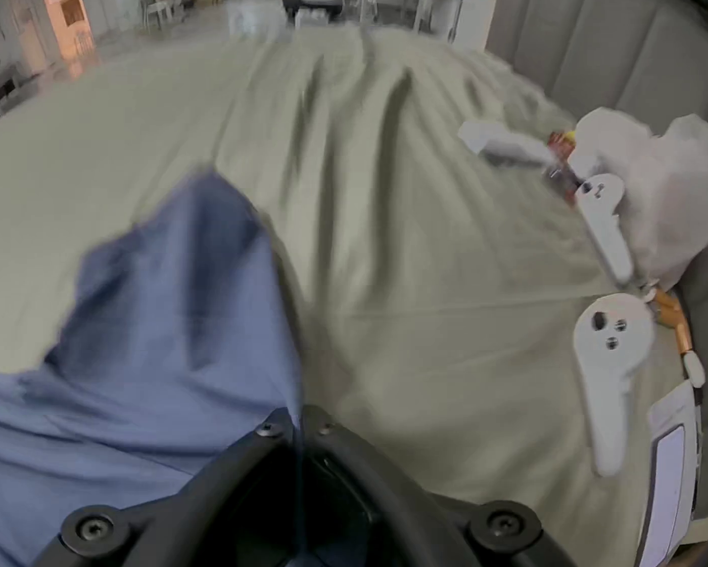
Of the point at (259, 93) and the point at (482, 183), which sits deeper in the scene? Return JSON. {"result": "point at (259, 93)"}
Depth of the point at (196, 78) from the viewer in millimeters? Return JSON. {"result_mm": 305}
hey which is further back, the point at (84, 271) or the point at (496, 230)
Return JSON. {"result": "point at (496, 230)"}
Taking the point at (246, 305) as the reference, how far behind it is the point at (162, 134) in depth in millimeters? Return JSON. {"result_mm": 77}
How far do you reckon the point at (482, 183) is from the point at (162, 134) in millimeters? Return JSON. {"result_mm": 321}
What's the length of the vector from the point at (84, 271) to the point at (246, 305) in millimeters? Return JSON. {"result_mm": 137}
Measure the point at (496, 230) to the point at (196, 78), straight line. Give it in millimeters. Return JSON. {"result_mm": 431}
